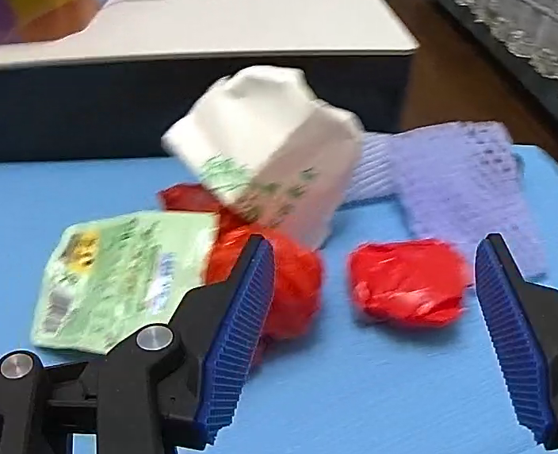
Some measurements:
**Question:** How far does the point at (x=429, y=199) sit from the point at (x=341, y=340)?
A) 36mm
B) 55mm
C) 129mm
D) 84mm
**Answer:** C)

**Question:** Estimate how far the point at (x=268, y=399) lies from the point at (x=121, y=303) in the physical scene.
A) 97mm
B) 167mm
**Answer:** A)

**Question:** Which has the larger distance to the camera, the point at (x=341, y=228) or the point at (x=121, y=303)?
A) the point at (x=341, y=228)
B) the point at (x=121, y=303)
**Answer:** A)

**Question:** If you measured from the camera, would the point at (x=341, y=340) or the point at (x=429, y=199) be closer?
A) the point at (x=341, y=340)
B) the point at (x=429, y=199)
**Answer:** A)

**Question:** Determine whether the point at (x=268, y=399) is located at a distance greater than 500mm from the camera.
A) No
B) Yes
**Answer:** A)

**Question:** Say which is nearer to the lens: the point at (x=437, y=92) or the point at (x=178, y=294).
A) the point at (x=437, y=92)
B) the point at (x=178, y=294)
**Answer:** B)

